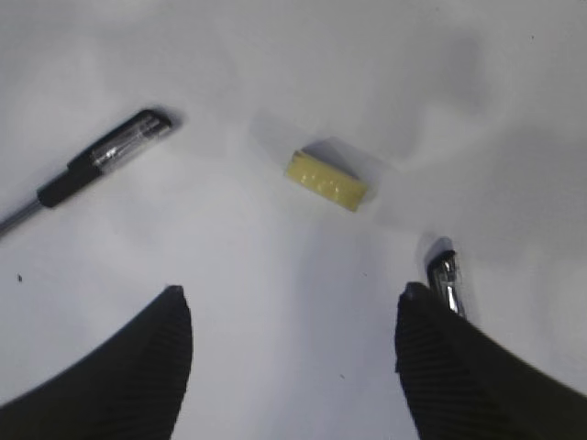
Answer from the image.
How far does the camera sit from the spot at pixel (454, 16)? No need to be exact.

18 centimeters

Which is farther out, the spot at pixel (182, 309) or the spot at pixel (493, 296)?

the spot at pixel (493, 296)

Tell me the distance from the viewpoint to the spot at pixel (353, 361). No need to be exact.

21 centimeters

